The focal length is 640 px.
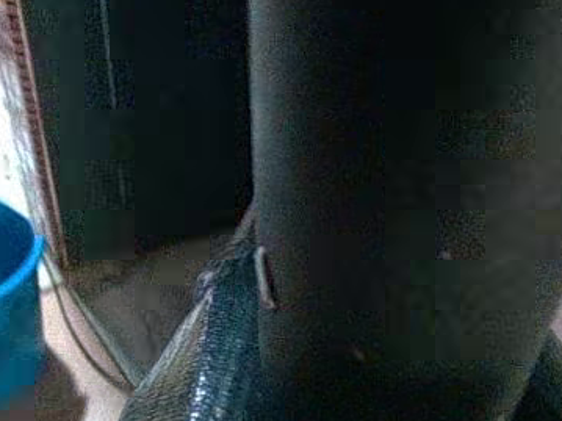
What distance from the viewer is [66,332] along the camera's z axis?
1110 millimetres

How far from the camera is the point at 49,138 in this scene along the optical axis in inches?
42.06

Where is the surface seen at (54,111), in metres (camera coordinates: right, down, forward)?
(-0.364, -0.159, 1.043)

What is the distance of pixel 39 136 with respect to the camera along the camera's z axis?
1.061m

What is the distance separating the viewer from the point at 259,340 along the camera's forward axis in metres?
0.062

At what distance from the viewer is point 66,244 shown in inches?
47.66

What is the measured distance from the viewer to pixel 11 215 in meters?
0.982

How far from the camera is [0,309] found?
34.16 inches

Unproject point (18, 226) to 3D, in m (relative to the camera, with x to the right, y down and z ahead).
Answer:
(-0.399, 0.024, 0.981)

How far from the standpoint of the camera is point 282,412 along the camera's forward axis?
0.061 m

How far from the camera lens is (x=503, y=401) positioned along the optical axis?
0.196ft

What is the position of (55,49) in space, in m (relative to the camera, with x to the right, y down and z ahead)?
(-0.342, -0.245, 0.989)

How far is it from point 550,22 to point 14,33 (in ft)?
3.369
